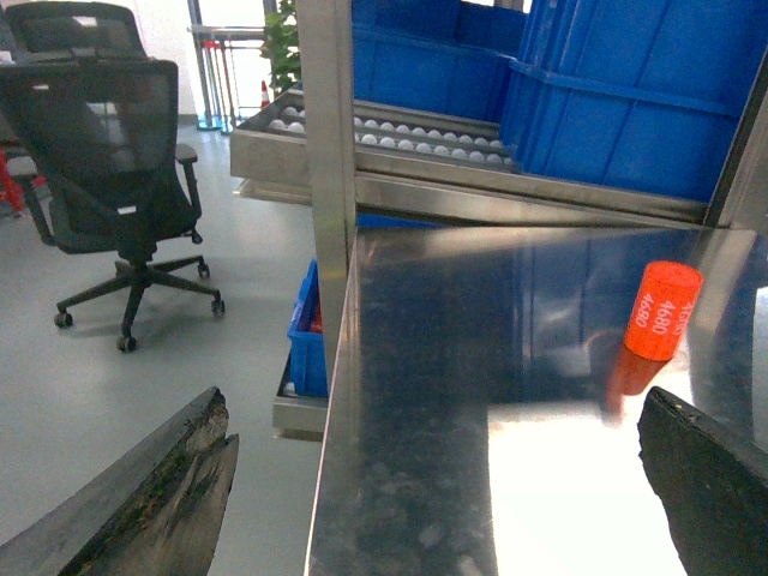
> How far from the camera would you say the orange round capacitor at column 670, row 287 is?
approximately 42.2 centimeters
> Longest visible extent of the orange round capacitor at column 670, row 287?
approximately 9.3 centimeters
